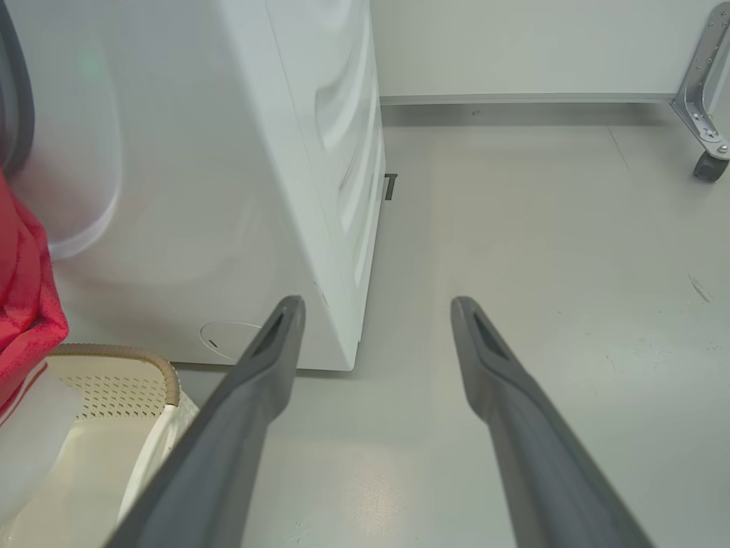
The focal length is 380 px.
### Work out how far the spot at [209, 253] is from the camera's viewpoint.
Around 28.2 cm.

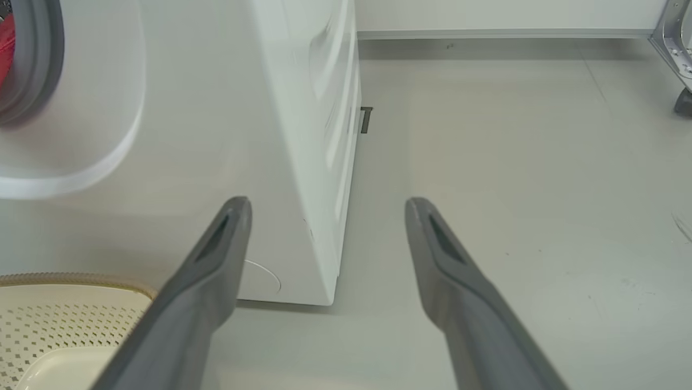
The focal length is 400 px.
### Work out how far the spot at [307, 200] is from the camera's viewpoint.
Around 32.5 cm.

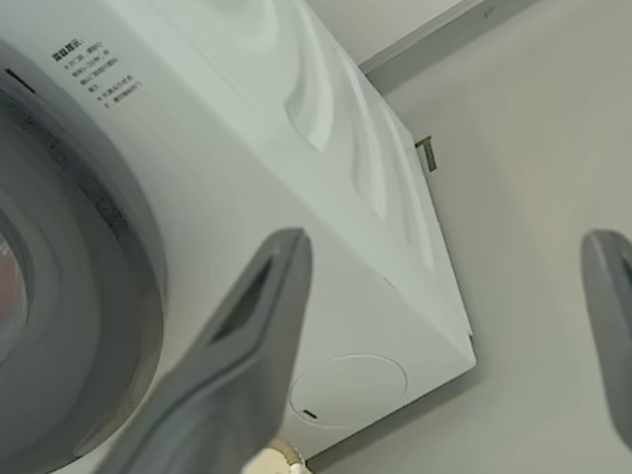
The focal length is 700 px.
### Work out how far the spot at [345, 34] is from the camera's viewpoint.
Around 99.8 cm.

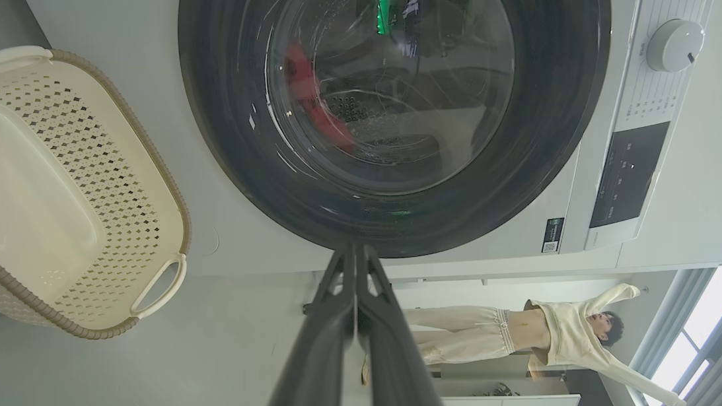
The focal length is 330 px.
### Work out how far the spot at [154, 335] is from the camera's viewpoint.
Around 57.3 cm.

